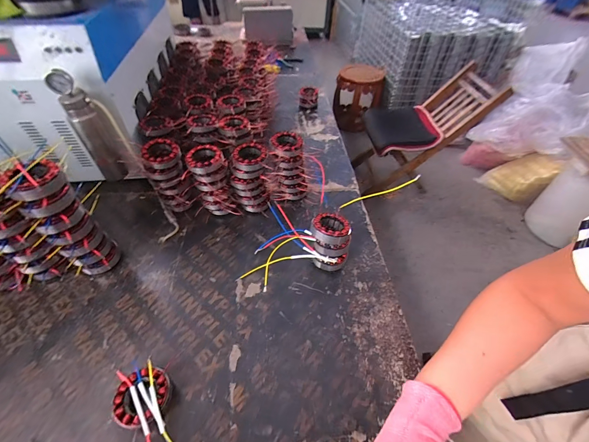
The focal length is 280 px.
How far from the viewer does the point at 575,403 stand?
37.4 cm

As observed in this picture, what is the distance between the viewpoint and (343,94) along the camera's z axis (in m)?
1.905

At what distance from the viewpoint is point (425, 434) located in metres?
0.263

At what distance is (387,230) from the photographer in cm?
144.8

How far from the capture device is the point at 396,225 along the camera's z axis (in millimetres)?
1474

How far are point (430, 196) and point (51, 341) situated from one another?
1.691 metres

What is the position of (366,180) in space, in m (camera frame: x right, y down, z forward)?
(0.436, -0.245, 1.658)

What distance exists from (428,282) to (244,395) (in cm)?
101.6

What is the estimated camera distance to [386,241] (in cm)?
140.5

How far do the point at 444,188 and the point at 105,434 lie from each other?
1.766 m

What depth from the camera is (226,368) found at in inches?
20.72

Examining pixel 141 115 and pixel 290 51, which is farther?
pixel 290 51

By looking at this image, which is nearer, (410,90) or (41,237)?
(41,237)

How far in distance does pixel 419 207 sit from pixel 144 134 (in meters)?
1.397

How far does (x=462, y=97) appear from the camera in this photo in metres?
1.379

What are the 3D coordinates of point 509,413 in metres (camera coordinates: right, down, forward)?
(0.373, 0.335, 0.478)

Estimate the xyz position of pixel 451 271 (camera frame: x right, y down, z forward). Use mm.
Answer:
(738, 238, 1290)

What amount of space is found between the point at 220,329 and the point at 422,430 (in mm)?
420

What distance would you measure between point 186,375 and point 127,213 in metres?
0.489

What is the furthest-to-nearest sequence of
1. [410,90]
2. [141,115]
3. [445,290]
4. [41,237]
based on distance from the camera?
1. [410,90]
2. [445,290]
3. [141,115]
4. [41,237]

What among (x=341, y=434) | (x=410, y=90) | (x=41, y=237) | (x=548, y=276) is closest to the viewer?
(x=548, y=276)

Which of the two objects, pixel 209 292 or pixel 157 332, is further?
pixel 209 292

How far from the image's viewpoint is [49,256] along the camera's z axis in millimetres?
591
